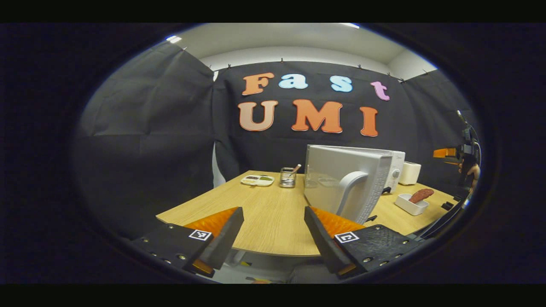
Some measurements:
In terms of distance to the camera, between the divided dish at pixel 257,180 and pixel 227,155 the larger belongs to pixel 227,155.
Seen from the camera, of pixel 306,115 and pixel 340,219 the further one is pixel 306,115.
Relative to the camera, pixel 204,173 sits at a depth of 42.3 inches.
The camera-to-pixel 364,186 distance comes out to 6.2 inches.
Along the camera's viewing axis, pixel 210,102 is 43.8 inches out.
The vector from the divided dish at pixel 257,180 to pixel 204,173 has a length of 24.1 inches.
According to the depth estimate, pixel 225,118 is 45.6 inches from the camera.
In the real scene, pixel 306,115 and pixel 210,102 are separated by 35.3 inches, point to point.
